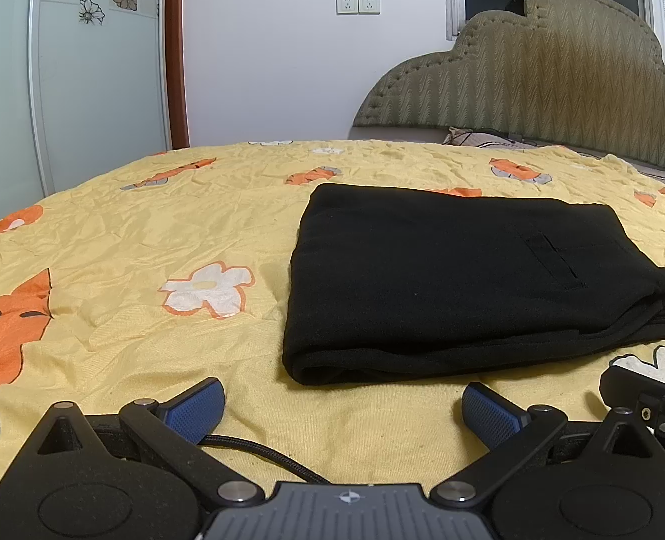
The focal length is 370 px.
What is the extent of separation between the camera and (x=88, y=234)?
1.090ft

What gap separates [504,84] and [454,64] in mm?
223

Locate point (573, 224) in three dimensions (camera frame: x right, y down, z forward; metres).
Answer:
(0.184, -0.038, 0.242)

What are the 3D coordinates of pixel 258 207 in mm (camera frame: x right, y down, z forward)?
(-76, -65, 377)

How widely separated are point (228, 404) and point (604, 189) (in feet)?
2.130

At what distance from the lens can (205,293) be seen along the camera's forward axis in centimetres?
22.0

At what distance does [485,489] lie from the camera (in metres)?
0.057

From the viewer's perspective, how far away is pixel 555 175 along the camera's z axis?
56.5 centimetres

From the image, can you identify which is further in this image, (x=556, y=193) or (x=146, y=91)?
(x=146, y=91)

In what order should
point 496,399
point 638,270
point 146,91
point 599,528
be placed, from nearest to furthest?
1. point 599,528
2. point 496,399
3. point 638,270
4. point 146,91

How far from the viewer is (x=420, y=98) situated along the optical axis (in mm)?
1347

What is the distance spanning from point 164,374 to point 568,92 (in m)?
1.735

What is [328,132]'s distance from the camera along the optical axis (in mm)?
1477

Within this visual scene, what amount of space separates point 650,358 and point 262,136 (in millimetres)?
1559

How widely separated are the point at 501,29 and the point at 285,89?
929 mm

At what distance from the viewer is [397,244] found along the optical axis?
23.4 cm

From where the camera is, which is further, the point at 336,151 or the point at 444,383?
the point at 336,151

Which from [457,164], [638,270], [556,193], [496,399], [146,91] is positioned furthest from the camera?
[146,91]

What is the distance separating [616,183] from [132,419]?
0.834 meters

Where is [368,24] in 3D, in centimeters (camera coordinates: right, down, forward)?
(13.1, -99.9, 126.8)

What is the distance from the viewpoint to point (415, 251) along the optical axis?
224mm

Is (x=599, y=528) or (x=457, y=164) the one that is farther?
(x=457, y=164)

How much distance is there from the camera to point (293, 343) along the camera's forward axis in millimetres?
149
